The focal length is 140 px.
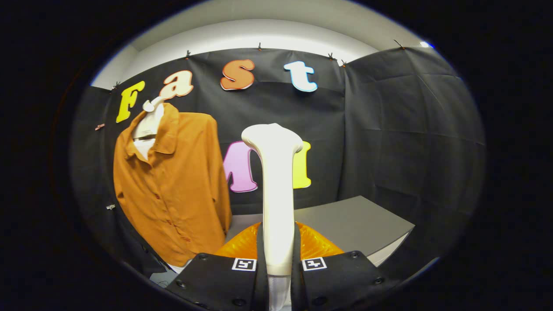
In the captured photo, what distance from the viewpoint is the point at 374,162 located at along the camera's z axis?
72.1 cm

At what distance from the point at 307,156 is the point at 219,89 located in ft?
2.190

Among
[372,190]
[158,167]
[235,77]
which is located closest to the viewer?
[158,167]

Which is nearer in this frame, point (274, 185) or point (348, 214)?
point (274, 185)

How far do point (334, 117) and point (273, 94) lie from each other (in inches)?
16.27

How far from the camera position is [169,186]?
11.22 inches

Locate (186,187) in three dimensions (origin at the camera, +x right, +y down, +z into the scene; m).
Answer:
(-0.224, 0.088, 0.295)

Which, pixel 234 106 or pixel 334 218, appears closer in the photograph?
pixel 334 218

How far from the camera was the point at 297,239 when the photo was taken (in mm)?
94

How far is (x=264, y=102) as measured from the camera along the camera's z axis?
28.89 inches

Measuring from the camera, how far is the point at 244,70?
67.8 cm

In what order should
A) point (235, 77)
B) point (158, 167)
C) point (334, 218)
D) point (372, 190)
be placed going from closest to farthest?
point (158, 167), point (334, 218), point (235, 77), point (372, 190)

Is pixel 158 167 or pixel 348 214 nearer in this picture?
pixel 158 167

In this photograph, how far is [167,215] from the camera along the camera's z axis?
0.276m

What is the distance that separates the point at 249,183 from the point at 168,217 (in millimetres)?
507

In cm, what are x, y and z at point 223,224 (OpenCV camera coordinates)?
(-15.2, 21.9, 34.0)

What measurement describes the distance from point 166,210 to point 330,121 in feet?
3.090

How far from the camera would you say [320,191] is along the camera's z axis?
871mm

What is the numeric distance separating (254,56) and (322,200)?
1.177 meters

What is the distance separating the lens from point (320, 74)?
2.548 ft

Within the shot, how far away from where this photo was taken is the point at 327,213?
416mm

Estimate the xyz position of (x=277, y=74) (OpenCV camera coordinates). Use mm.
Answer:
(3, -549, 719)

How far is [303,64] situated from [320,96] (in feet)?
0.951
